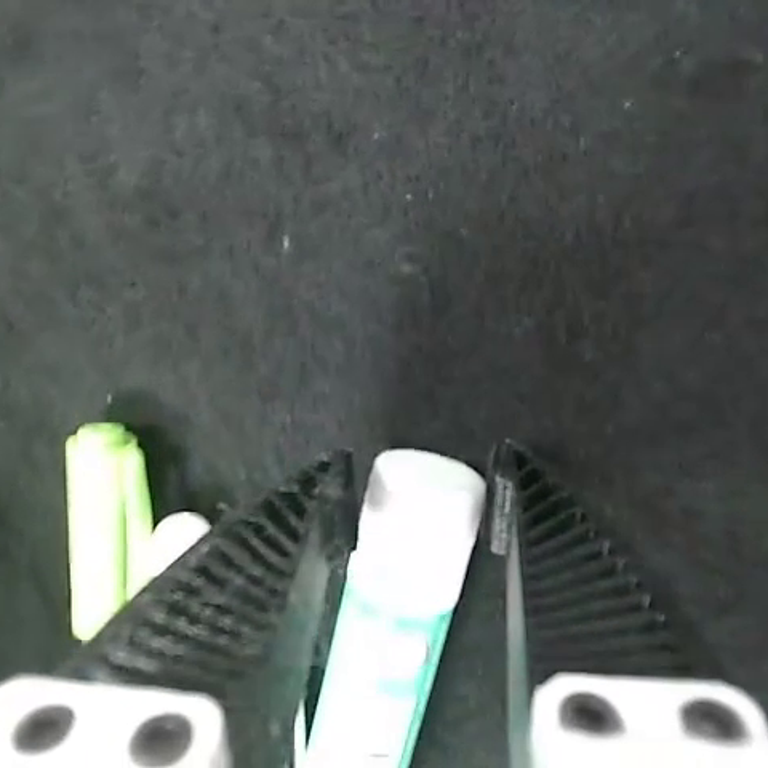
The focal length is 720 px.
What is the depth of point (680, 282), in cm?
12.1
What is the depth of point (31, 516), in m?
0.151
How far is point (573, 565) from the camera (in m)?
0.100
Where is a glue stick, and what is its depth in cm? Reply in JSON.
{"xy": [423, 496], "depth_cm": 11.9}
